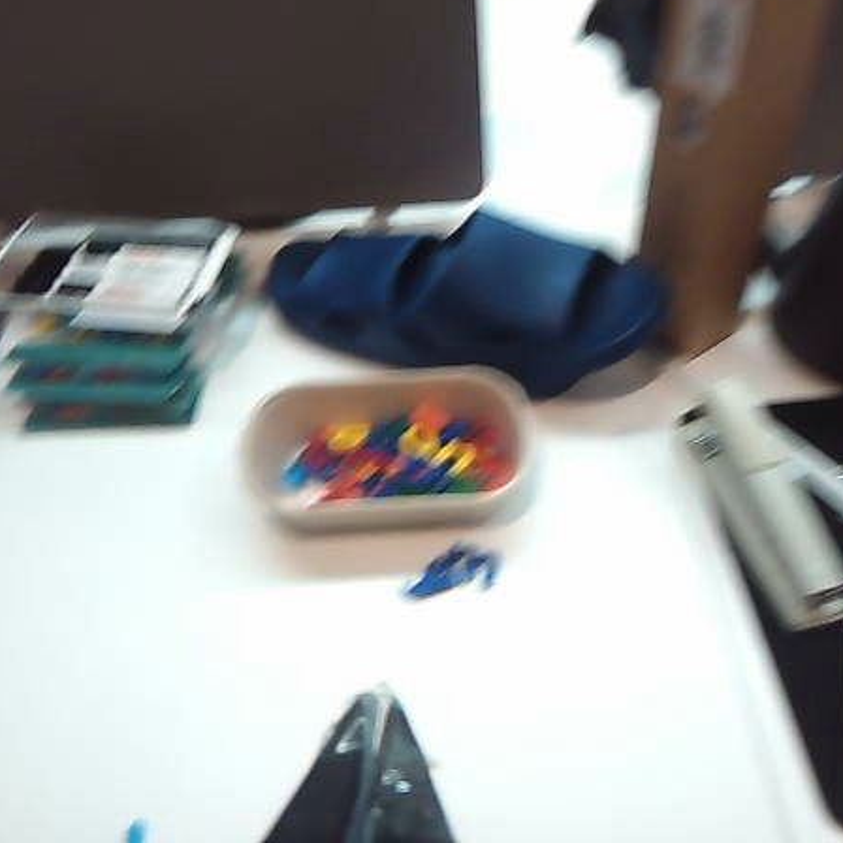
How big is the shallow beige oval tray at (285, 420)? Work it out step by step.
True size ≈ 18.9 cm
Opposite edges: (244, 457), (530, 440)
Size in pixels = √((530 − 244)² + (457 − 440)²) = 287 px
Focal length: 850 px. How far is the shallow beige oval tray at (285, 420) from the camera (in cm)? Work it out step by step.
Depth = focal length × true size ÷ size in pixels = 850 × 18.9 ÷ 287 = 56.0 cm
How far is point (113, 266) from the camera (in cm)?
66.3
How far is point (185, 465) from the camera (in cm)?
61.6
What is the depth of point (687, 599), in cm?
52.6
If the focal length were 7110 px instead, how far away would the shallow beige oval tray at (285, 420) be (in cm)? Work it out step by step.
Depth = focal length × true size ÷ size in pixels = 7110 × 18.9 ÷ 287 = 468.2 cm
